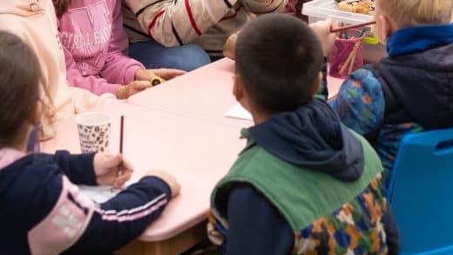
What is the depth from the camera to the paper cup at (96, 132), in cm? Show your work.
Edges: (93, 111), (93, 153)
Real size parallel to the image plane ≈ 8.9 cm
Size in pixels = 153 - 111 = 42 px
Focal length ≈ 1140 px
Depth = focal length * real size / size in pixels = 1140 * 8.9 / 42 = 241.6 cm
